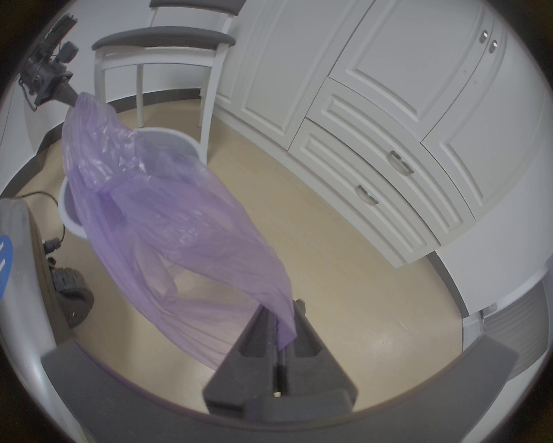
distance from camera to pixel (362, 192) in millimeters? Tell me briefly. Looks like 554 millimetres.
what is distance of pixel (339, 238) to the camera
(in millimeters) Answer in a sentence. Its depth is about 582 millimetres.
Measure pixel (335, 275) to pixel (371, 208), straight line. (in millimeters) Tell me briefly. Around 327 millimetres, point to point.
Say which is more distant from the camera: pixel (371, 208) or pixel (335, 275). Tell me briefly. Looks like pixel (371, 208).
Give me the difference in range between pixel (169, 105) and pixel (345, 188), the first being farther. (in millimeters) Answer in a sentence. Pixel (169, 105) sits 137 millimetres further back.
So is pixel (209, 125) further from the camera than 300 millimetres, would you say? yes
